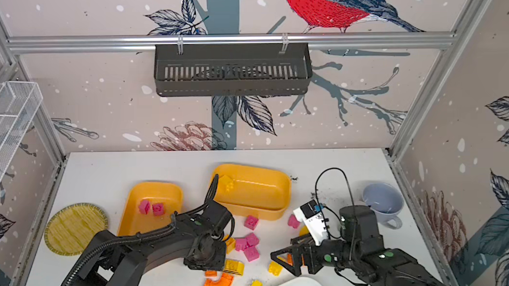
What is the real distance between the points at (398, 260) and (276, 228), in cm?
45.0
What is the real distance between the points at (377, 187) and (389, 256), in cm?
47.5
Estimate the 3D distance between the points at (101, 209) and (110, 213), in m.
0.029
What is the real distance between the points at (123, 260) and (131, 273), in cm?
2.3
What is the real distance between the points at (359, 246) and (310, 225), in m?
0.120
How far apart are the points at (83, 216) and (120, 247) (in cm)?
57.6
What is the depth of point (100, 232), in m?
0.548
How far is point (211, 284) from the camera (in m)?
0.918
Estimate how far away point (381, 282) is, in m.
0.610
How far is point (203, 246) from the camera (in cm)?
72.1
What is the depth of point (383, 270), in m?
0.599
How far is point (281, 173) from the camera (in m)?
1.127
